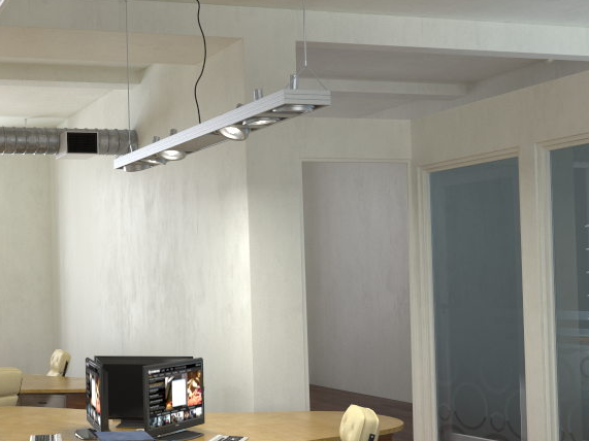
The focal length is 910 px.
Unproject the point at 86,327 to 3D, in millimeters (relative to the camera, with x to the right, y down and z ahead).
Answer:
(-2948, 1544, 13027)

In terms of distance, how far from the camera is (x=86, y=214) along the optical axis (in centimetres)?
1302

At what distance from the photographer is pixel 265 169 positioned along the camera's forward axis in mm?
8842

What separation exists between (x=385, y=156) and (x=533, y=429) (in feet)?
9.39

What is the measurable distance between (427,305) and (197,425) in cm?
329

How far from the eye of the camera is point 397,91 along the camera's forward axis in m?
13.0

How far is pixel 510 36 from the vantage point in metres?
10.3

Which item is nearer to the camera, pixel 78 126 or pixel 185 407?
pixel 185 407

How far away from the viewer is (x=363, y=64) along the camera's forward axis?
11.7m

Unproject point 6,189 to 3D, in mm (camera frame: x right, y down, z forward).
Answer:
(-4577, -545, 14365)

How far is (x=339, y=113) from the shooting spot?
594 inches

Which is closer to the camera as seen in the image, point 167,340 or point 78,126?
point 167,340

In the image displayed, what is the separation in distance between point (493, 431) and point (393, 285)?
20.0ft

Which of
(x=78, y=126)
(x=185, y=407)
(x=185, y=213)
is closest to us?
(x=185, y=407)

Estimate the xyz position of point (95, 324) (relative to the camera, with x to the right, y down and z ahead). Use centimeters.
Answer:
(-273, 145, 1265)

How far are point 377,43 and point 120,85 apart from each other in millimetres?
3218

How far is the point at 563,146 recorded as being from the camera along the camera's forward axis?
8.13 metres

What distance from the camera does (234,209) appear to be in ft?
29.4

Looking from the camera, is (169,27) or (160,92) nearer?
(169,27)

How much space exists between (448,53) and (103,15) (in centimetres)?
374

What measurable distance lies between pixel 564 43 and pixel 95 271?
6.27m

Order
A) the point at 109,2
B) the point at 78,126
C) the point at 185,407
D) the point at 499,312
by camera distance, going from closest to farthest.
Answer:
the point at 185,407 < the point at 109,2 < the point at 499,312 < the point at 78,126

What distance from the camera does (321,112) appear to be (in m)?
14.9
